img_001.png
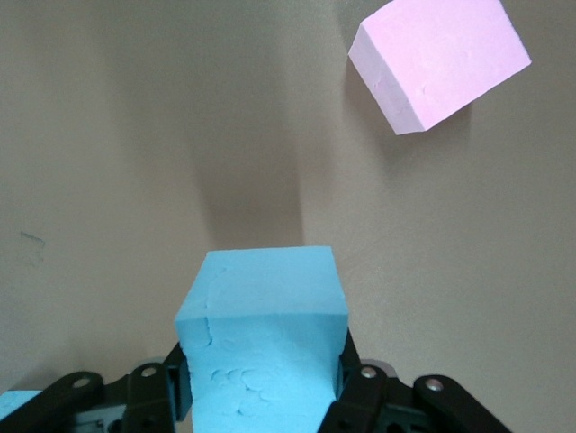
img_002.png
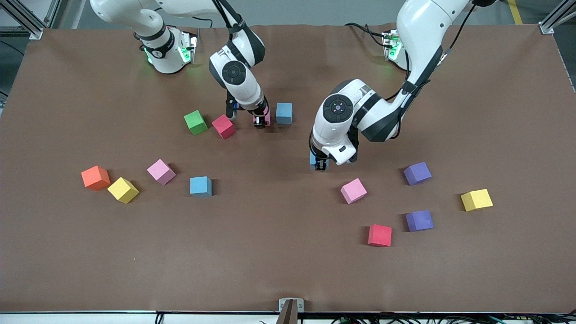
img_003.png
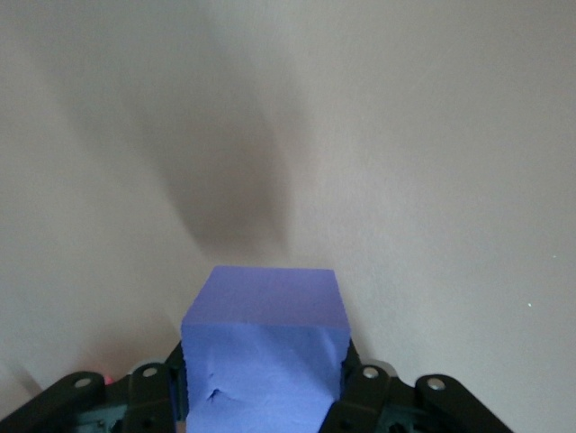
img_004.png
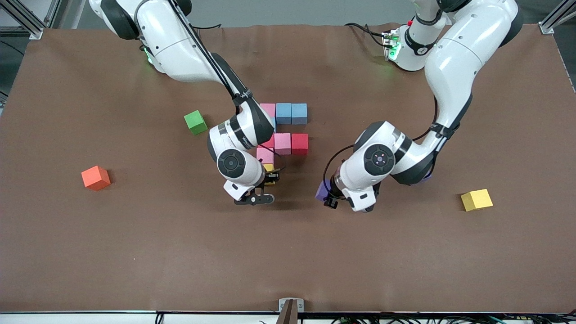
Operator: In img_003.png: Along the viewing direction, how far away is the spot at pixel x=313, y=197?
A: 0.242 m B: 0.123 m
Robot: A
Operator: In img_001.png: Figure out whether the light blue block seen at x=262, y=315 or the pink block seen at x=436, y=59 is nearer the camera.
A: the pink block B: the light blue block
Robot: B
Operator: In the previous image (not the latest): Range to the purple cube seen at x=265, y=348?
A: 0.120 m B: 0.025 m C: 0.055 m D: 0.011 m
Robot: A
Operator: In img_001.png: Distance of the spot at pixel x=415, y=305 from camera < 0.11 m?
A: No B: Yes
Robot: A
